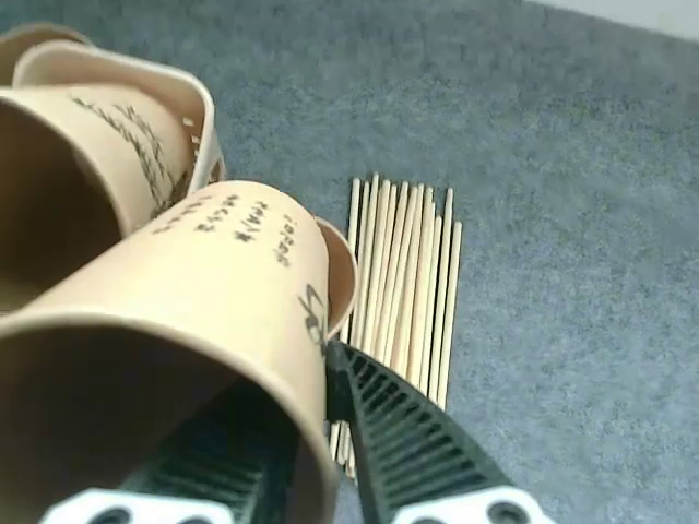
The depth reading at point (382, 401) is 103 millimeters.
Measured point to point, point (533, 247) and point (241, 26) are 277 millimeters apart.
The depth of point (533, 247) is 363 millimeters.
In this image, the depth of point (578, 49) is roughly 405 millimeters.
